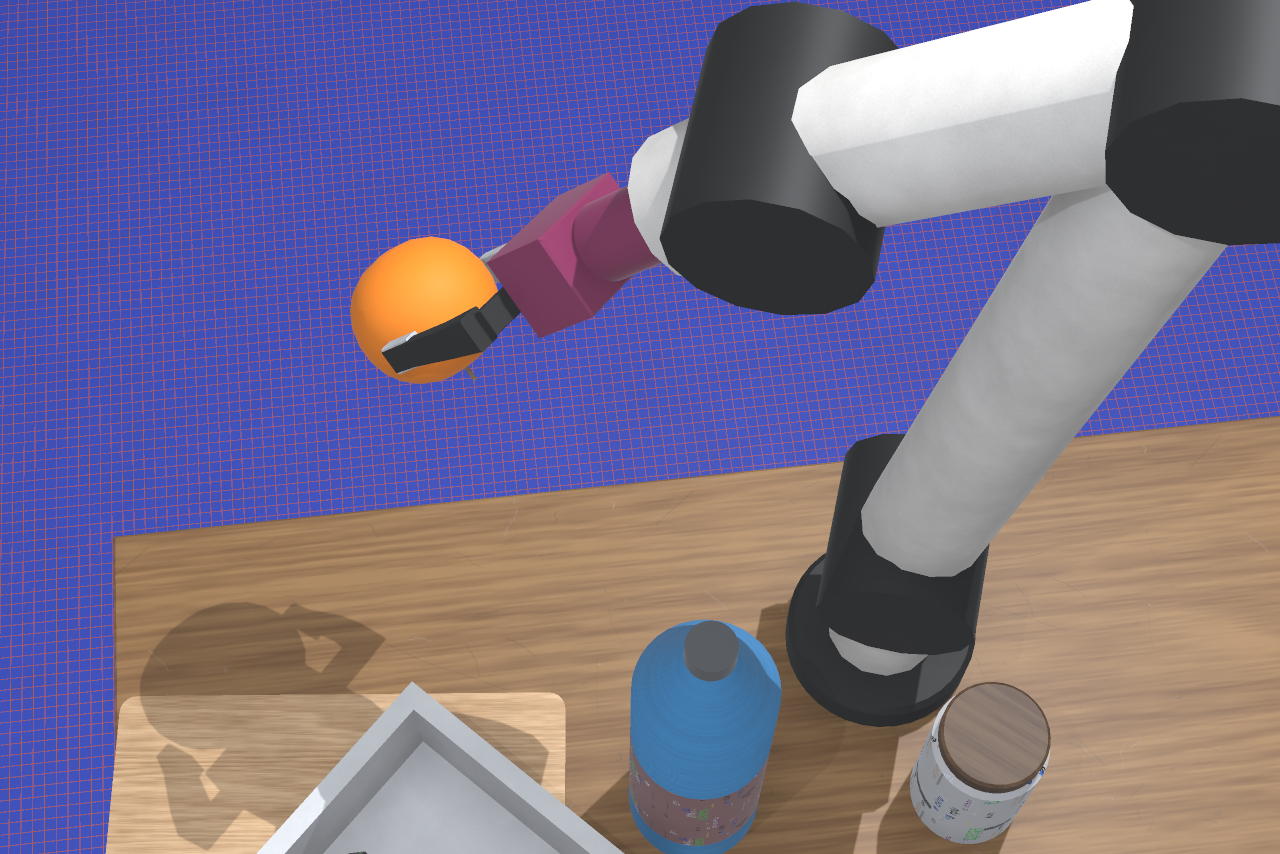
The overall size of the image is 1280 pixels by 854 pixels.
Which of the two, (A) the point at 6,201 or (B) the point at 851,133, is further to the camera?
(A) the point at 6,201

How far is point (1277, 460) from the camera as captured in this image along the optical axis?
154.2cm

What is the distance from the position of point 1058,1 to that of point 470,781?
1.468 metres

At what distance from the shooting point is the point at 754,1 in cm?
251.9

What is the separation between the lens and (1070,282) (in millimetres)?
937

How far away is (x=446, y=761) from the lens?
56.50 inches

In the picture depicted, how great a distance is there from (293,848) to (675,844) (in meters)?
0.249

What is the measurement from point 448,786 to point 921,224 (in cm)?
116.5

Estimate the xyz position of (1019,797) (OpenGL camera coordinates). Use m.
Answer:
(0.240, -0.234, -1.319)

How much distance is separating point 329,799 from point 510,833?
0.135 metres

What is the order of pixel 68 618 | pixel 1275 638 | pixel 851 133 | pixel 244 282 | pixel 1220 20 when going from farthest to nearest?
pixel 244 282 → pixel 68 618 → pixel 1275 638 → pixel 851 133 → pixel 1220 20

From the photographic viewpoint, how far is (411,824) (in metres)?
1.416

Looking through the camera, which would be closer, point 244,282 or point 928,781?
point 928,781

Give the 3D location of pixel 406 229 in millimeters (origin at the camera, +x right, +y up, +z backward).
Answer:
(-266, 225, -2380)

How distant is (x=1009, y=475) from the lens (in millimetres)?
1112

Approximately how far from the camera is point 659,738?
1202 mm

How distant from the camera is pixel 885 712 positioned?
1.423m
